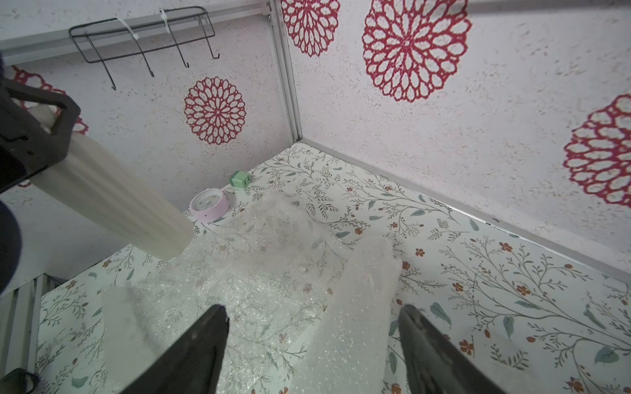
**Question:** how much left or right till im lined up with the bubble wrap at (272, 266)
a: 8.0 cm to the left b: 8.0 cm to the right
**Answer:** a

**Question:** How much farther forward along the approach axis is the bubble wrap at (272, 266) than the fingertips?
a: 14.5 cm b: 8.2 cm c: 46.3 cm d: 26.0 cm
**Answer:** d

